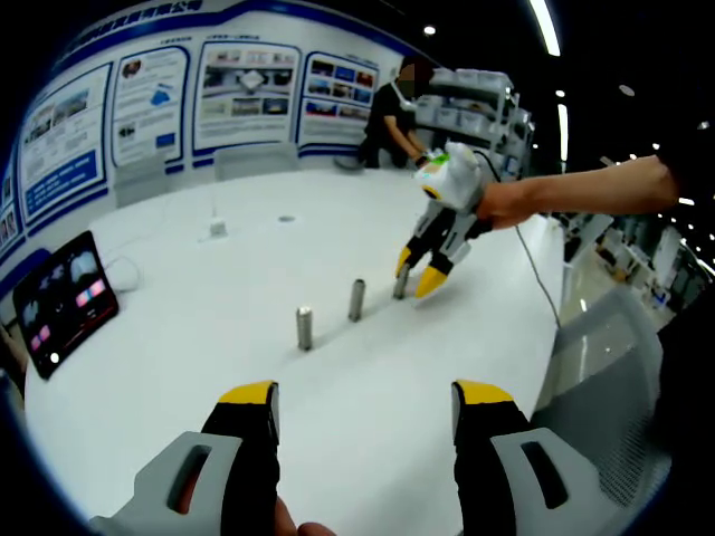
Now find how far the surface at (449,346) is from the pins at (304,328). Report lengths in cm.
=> about 17.7 cm
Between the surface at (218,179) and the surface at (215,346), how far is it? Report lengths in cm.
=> about 91.0 cm
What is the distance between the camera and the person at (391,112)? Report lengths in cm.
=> about 121.8 cm
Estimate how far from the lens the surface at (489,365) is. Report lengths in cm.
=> about 25.0 cm
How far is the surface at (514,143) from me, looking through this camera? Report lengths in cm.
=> about 239.0 cm
